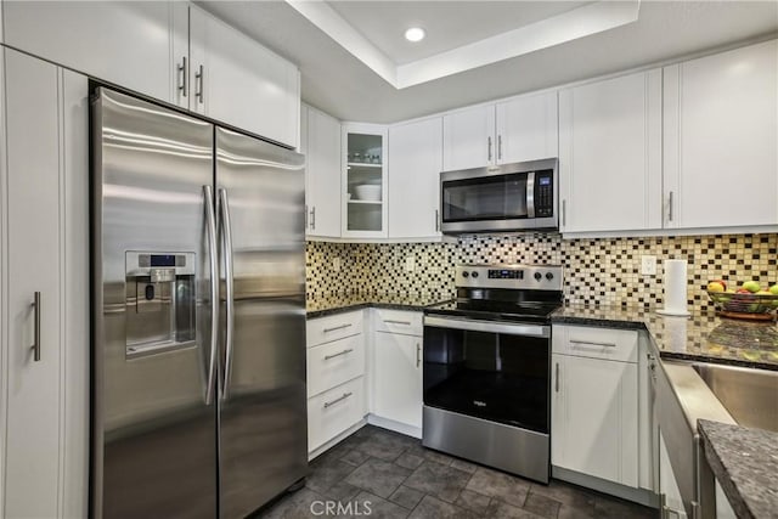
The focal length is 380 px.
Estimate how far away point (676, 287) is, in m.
1.97
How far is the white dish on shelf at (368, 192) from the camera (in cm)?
291.0
